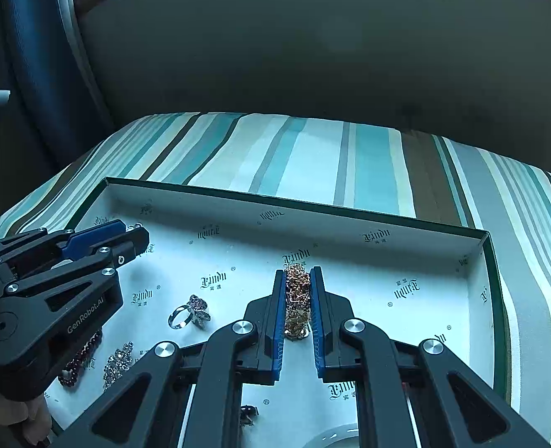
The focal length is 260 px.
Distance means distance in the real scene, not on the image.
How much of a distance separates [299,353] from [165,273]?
0.363ft

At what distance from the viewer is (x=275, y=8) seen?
1.194ft

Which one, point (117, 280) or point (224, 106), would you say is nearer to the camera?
point (117, 280)

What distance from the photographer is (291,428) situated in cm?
10.4

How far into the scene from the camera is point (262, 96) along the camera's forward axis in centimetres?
53.6

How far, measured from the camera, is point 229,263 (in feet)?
0.57

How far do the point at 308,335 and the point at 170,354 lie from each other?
0.295ft

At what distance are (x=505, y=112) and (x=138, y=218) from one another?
69.7 centimetres

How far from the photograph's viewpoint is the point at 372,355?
0.208ft

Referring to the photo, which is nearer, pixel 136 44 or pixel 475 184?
pixel 475 184

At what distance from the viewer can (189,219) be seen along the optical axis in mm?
200

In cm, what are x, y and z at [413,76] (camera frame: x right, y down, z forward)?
(27.3, -29.8, 39.3)

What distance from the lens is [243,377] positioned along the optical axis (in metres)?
0.07

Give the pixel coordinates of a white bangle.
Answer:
[328,447]

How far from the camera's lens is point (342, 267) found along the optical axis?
0.533ft

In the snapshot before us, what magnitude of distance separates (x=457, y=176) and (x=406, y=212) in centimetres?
10.4

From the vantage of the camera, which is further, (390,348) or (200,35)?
(200,35)

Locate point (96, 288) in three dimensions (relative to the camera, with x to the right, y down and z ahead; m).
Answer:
(-0.078, 0.028, 0.087)

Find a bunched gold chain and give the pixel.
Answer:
(297,297)
